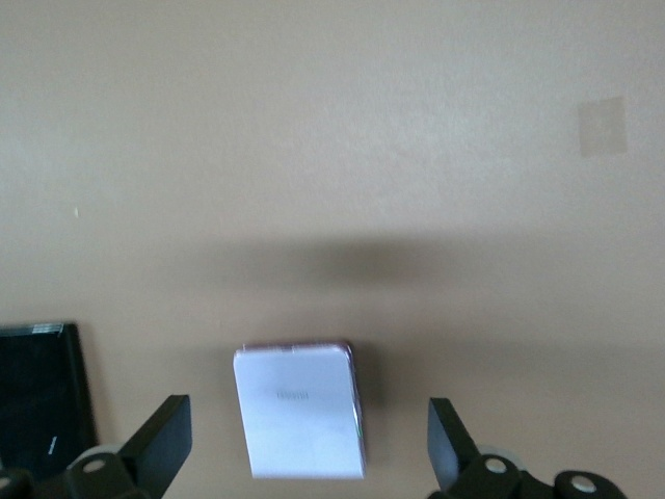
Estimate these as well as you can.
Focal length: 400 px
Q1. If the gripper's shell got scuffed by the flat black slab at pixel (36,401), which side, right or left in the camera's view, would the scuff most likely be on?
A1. left

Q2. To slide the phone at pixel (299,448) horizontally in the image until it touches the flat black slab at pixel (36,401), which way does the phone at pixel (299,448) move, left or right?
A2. left

